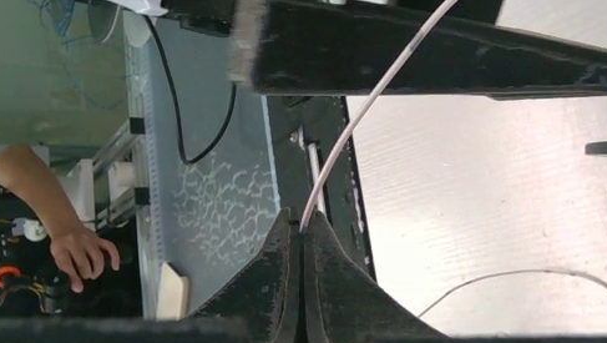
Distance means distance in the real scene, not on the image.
pixel column 96, row 23 distance from pixel column 297, row 116: 49 centimeters
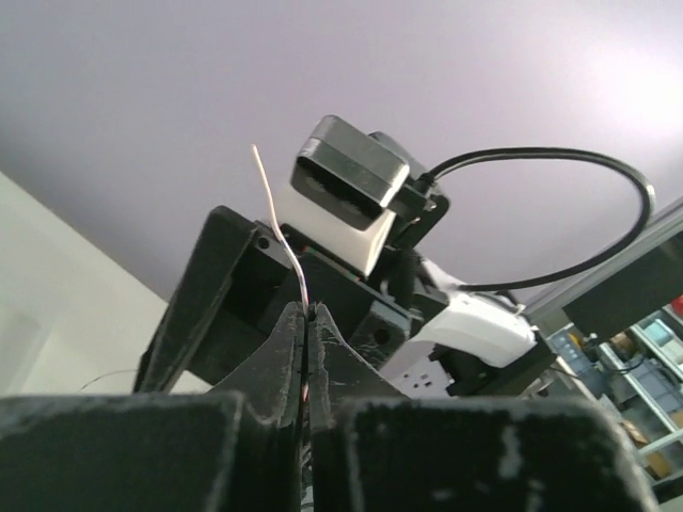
pixel column 465, row 483 distance from pixel column 334, row 182: 16 centimeters
